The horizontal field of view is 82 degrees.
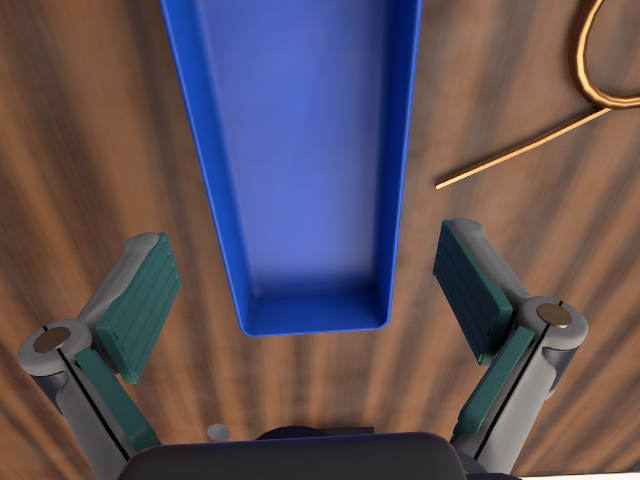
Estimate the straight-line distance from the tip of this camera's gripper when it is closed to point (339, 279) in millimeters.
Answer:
140

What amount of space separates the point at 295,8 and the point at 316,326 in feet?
0.606

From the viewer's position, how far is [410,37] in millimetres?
150

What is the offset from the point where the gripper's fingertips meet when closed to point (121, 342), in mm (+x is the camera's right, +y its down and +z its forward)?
(-48, 23, -38)

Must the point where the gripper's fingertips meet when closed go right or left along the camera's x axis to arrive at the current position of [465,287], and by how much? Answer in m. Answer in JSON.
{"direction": "right", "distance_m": 0.049}

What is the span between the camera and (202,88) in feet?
0.584

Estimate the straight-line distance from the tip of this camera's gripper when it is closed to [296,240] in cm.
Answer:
11.4

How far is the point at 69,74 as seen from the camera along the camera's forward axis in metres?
0.188

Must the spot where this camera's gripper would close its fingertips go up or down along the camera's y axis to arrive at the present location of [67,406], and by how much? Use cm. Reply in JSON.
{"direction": "down", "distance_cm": 3.4}

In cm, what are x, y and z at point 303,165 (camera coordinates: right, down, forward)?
(-1.0, -4.4, 21.9)

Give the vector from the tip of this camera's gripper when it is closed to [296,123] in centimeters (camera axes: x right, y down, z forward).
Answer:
(-0.8, -6.9, 6.8)

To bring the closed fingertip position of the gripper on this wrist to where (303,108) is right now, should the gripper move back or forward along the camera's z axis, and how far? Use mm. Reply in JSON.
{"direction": "forward", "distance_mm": 64}

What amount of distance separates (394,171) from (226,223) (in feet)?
0.322

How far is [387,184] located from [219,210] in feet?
0.314

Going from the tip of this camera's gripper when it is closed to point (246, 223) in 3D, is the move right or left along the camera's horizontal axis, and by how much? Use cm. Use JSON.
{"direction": "left", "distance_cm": 4.3}

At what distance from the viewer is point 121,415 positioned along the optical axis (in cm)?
7.3

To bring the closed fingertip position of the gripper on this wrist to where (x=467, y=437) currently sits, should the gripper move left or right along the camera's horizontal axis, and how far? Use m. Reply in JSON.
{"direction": "right", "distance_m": 0.035}

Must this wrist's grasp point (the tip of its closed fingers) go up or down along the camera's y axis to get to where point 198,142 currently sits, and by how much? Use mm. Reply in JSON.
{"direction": "up", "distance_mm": 49}

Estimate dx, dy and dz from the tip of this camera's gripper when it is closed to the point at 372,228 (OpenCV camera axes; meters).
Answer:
(0.040, -0.012, 0.111)

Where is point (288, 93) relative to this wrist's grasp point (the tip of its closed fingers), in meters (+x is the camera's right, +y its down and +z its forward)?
(-0.012, -0.082, 0.059)
